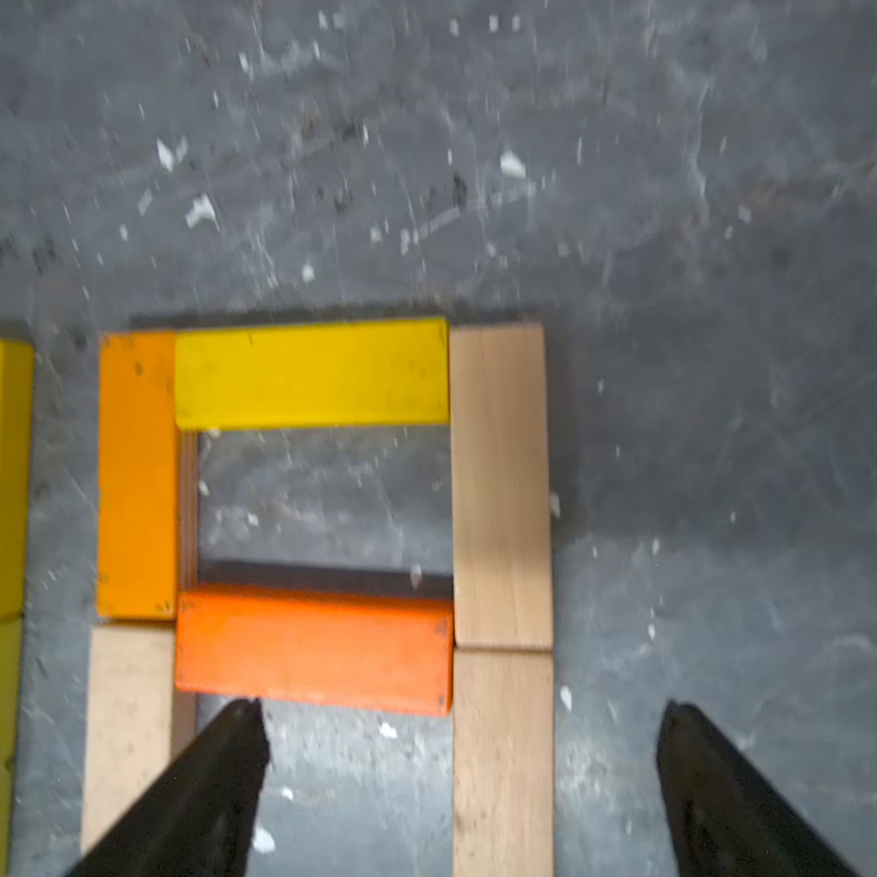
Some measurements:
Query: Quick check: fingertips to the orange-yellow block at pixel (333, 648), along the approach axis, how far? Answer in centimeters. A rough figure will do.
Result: 6 cm
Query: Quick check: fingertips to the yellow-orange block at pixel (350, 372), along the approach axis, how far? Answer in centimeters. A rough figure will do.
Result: 10 cm
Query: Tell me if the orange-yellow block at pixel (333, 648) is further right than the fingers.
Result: no
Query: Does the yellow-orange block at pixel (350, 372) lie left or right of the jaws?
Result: left
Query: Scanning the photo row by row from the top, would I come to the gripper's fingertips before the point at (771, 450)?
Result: no
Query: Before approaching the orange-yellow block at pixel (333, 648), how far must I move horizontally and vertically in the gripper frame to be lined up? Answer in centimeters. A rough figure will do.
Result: 4 cm to the left / 5 cm down
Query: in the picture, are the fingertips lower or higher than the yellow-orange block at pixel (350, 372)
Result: lower
